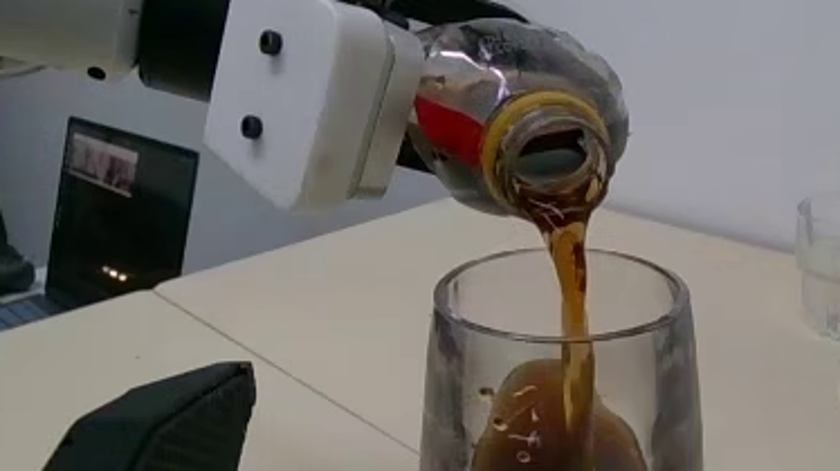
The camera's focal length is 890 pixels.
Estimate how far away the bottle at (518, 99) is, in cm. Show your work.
Actual span ~ 4.6 cm
Edges: (518, 23), (518, 214)
Apparent span = 214 - 23 = 191 px
Depth = focal length * actual span / apparent span = 890 * 4.6 / 191 = 21.4 cm
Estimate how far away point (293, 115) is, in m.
0.191
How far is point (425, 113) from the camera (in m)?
0.217
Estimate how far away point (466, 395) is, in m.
0.190
